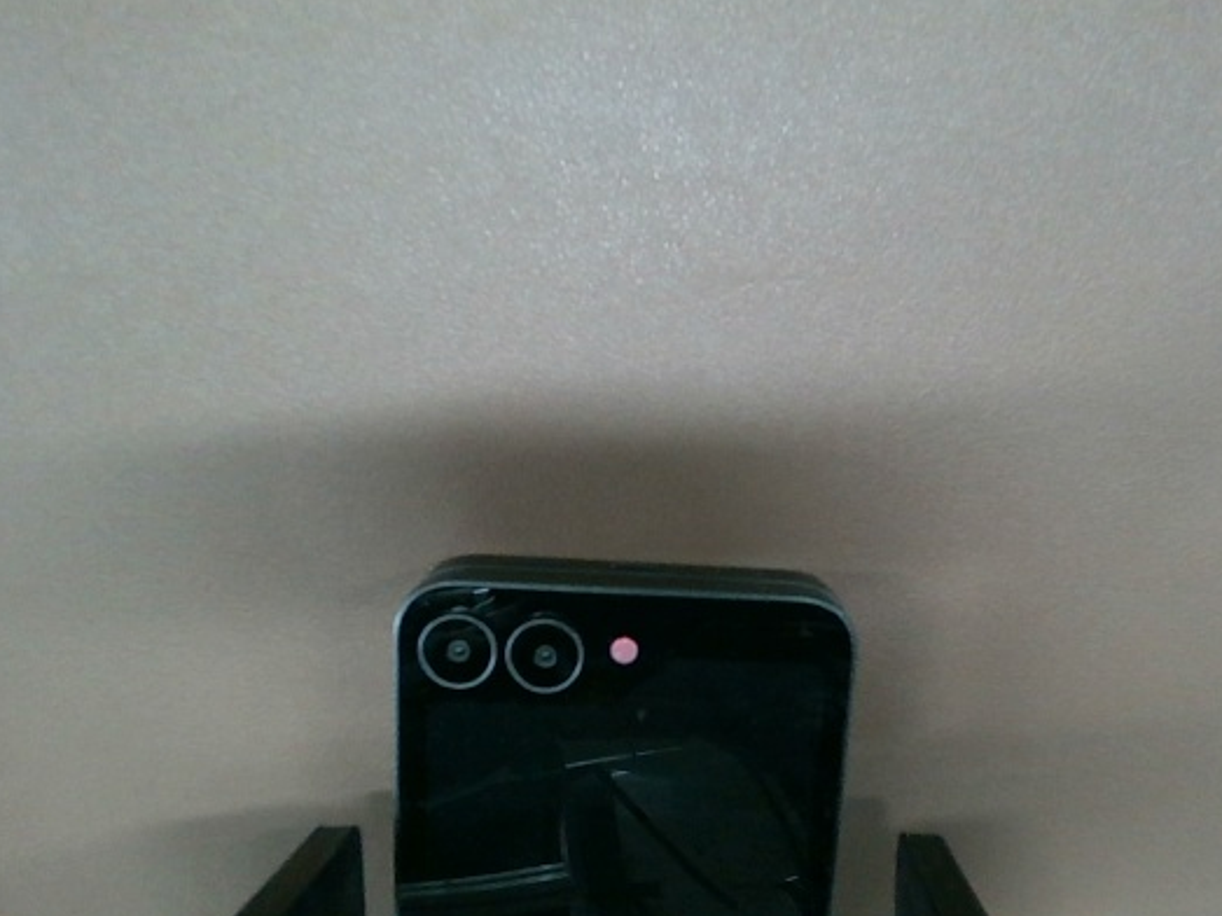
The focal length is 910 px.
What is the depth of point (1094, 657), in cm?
15.7
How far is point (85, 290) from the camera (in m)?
0.137
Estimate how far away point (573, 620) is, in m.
0.136
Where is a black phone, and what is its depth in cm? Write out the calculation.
Pixel: (622, 732)
Edge pixels: (394, 799), (838, 808)
Size in the image = √((838 − 394)² + (808 − 799)²) = 444 px
Real size ≈ 6.9 cm
Distance from the camera = focal length × real size / size in the image = 910 × 6.9 / 444 = 14.1 cm
